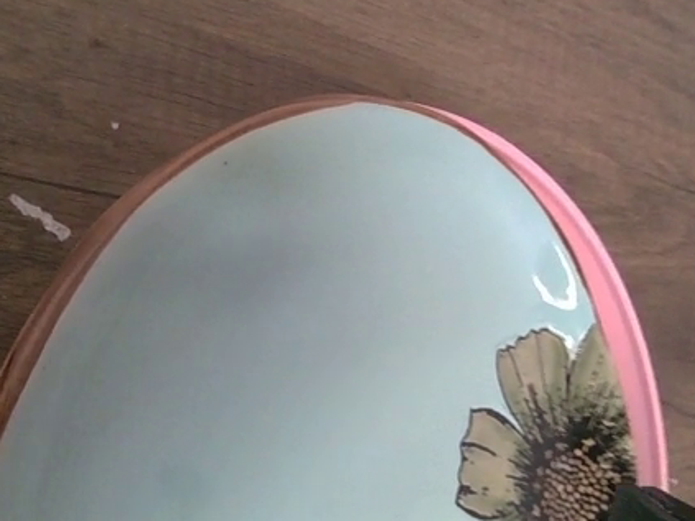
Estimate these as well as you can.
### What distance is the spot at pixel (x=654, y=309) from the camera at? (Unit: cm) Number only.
26.4

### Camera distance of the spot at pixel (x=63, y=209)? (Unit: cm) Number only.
14.5

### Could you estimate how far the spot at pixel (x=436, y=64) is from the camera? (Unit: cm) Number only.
21.4

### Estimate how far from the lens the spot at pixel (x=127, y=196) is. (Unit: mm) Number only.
142

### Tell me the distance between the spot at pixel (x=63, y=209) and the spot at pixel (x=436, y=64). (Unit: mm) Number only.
127

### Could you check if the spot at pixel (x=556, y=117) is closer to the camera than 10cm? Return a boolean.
false

